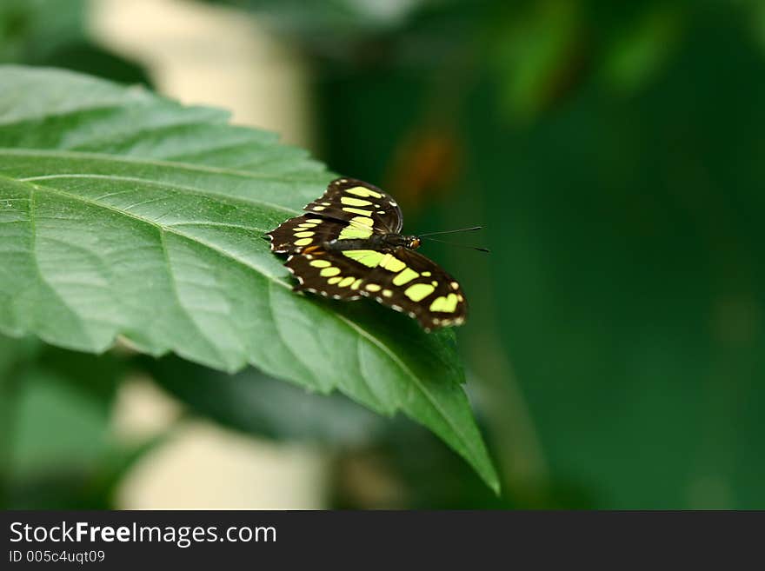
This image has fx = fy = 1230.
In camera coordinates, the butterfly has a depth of 39 cm.
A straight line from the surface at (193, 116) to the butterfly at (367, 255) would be 8 cm long.
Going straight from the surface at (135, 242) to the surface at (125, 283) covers 2 cm.
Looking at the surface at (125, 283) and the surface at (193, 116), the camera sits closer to the surface at (125, 283).
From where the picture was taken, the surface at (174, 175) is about 40 cm away.
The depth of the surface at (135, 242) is 35 cm.
